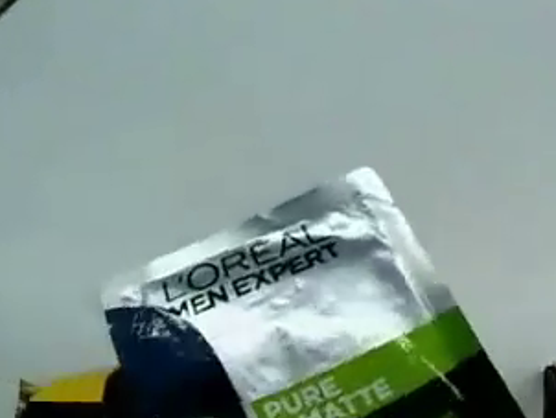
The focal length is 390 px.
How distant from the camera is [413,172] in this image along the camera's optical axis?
6.18 inches

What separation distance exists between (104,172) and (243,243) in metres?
0.085

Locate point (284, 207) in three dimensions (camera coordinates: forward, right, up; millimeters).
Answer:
(154, 3, 1)

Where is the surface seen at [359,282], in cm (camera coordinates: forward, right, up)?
(13.2, 2.8, -2.6)

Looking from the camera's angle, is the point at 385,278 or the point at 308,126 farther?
the point at 308,126

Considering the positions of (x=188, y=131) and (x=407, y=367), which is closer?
(x=407, y=367)

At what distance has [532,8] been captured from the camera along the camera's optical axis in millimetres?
235

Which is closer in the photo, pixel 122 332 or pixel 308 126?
pixel 122 332

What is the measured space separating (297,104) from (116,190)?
0.314 feet

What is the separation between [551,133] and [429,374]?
0.458 ft

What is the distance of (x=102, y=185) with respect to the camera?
173 mm

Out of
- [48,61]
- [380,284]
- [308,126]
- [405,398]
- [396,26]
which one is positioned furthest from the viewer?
[48,61]

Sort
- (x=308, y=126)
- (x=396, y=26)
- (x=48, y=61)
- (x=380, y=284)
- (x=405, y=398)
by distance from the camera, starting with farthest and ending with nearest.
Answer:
1. (x=48, y=61)
2. (x=396, y=26)
3. (x=308, y=126)
4. (x=380, y=284)
5. (x=405, y=398)

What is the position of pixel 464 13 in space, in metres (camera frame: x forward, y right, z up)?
(0.228, 0.128, 0.139)

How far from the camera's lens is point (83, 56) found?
24.6 centimetres

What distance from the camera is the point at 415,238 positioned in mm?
140

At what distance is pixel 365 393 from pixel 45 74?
0.288 metres

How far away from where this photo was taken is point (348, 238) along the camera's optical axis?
14.2cm

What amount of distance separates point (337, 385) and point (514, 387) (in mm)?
61

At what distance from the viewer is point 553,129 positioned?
162mm

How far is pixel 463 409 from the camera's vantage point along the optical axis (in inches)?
3.97

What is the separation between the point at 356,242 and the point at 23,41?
0.360 meters

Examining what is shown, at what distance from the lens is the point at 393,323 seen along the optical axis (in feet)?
0.398
